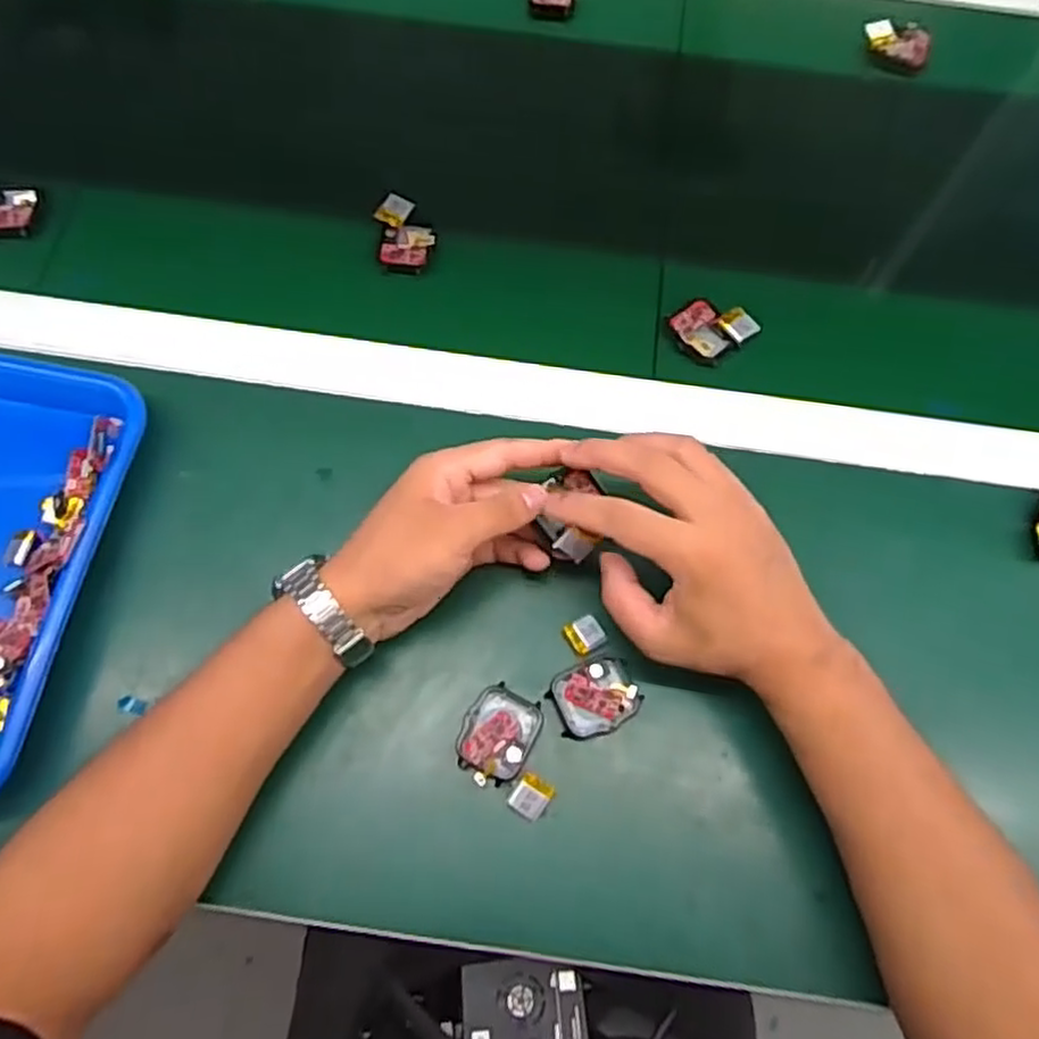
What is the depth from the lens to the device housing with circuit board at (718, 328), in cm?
52.1
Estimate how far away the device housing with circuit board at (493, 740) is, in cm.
42.6
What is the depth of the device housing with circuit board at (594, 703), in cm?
43.5
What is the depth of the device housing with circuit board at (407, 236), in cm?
53.6
